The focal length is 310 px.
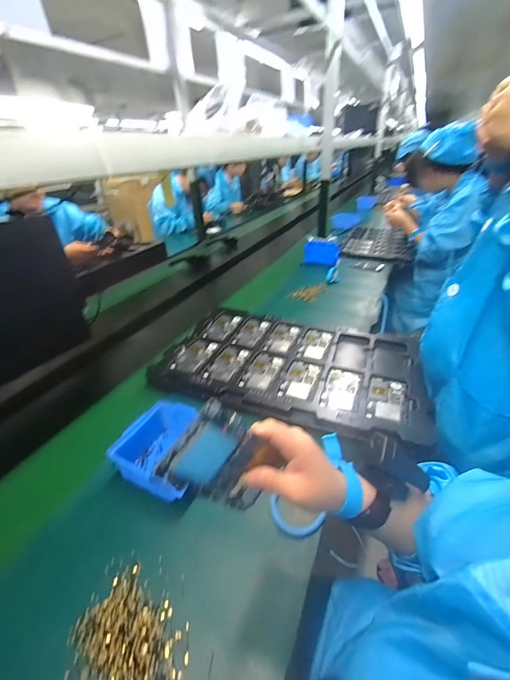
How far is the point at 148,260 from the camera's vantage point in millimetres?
1431

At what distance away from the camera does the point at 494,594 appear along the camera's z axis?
0.561 ft

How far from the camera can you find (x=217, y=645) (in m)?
0.319

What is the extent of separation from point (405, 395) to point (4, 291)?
0.821 metres

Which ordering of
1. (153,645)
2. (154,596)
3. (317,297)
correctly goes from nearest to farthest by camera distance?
(153,645) → (154,596) → (317,297)

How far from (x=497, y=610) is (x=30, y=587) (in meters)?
0.452

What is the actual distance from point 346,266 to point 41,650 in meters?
1.344

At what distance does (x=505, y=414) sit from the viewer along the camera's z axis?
43.3 cm

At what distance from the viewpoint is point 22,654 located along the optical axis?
30.8cm

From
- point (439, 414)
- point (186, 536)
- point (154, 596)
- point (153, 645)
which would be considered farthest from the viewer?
point (439, 414)

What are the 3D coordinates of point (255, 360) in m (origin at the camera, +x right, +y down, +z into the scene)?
(0.000, 0.047, 0.697)

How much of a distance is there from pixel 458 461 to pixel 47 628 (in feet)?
1.985

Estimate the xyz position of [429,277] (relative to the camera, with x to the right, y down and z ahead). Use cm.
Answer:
(82.6, -29.4, 146.1)

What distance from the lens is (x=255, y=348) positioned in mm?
732

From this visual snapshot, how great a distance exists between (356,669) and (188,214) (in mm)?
1978

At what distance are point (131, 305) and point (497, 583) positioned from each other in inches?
52.40

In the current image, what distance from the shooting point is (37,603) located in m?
0.340

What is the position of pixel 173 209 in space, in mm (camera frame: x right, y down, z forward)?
(-494, -792, 1865)

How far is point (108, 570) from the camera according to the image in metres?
0.372

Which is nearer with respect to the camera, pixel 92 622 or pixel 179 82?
pixel 92 622

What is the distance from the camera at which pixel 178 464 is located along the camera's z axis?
22.0 centimetres

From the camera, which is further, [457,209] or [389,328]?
[389,328]

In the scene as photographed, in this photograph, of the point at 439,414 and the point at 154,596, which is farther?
the point at 439,414
